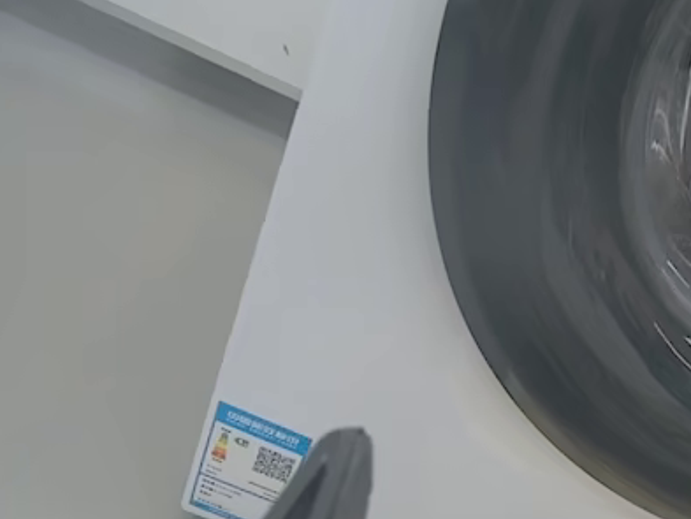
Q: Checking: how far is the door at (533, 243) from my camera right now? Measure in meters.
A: Approx. 0.417 m.
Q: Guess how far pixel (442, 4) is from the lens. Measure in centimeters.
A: Approx. 40.4 cm.
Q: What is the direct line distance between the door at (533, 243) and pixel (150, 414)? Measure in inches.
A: Approx. 16.1 in.
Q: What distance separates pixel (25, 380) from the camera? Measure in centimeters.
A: Approx. 71.6 cm.
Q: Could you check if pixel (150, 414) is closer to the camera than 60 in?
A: Yes.
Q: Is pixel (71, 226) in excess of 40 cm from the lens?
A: Yes.
